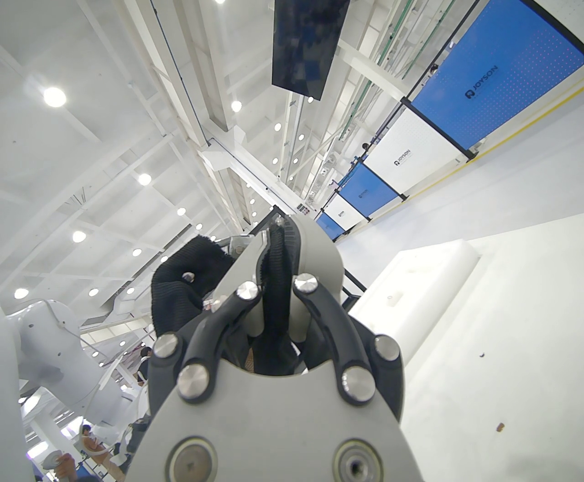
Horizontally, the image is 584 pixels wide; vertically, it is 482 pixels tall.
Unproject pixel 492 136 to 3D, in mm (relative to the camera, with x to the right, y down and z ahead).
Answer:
(2534, -1250, 2481)

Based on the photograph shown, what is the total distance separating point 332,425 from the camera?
52 mm

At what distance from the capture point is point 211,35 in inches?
89.60

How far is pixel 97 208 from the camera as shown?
9.503ft

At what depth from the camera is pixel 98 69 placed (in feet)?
6.242

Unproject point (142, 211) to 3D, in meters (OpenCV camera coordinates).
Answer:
(-2.441, -0.439, 3.608)

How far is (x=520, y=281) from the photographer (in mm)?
278

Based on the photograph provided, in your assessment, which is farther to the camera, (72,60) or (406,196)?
(406,196)

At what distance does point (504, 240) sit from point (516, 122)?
3023mm

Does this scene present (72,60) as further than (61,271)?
No

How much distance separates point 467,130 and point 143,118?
395.2 centimetres

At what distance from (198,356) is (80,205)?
11.885 ft

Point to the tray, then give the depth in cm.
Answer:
[424, 293], 37.2 cm

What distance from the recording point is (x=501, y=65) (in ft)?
6.003

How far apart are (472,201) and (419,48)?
325.2 cm

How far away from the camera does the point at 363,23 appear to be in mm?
3311

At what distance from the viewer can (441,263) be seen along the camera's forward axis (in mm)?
398

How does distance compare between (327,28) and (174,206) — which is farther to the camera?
(174,206)
